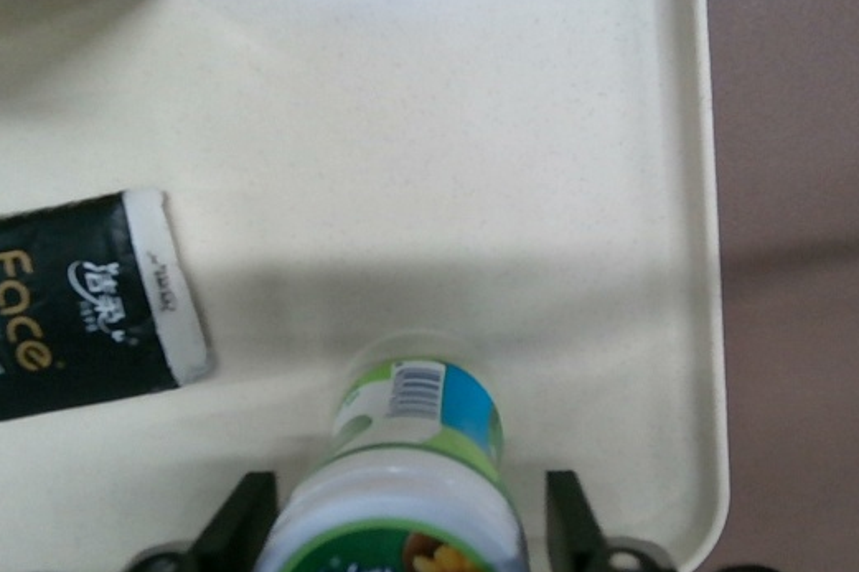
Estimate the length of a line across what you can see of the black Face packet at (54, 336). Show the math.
Real size ≈ 5.2 cm
Opposite edges: (30, 213), (69, 407)
Apparent size = √((69 − 30)² + (407 − 213)²) = 198 px
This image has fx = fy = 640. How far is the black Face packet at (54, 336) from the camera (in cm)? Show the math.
Depth = focal length × real size / apparent size = 640 × 5.2 / 198 = 16.8 cm
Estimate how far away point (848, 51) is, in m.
0.175
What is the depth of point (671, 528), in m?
0.199
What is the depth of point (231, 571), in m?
0.112
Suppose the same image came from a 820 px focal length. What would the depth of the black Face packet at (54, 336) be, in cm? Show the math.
Depth = focal length × real size / apparent size = 820 × 5.2 / 198 = 21.5 cm
